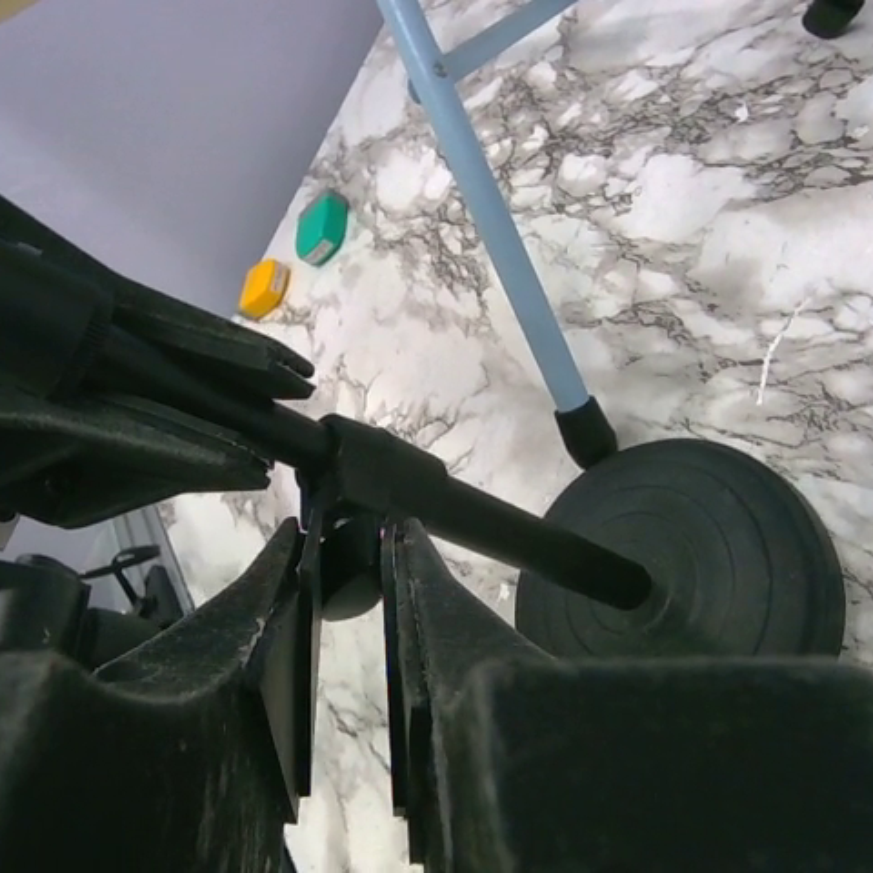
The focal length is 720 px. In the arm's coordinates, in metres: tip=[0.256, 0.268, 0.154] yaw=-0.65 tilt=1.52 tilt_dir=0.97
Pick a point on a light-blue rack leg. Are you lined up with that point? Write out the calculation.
Light-blue rack leg: at (433, 71)
Going straight down, the gripper lands at: (361, 535)
Offset right in the image ≈ 0.024 m
Offset up in the image ≈ 0.167 m
Image right, in the arm's axes = (cos(yaw), sin(yaw)) = (cos(-0.65), sin(-0.65)) = (0.796, -0.605)
Image up, in the arm's axes = (-sin(yaw), cos(yaw)) = (0.605, 0.796)
Move = offset right × image right + offset up × image up = 0.024 × (0.796, -0.605) + 0.167 × (0.605, 0.796) = (0.120, 0.118) m
New position = tip + move = (0.256, 0.268) + (0.120, 0.118) = (0.376, 0.386) m
Distance to move = √(0.120² + 0.118²) = 0.168 m
Lined up (within 0.02 m)? 0.168 ≥ 0.02, so no
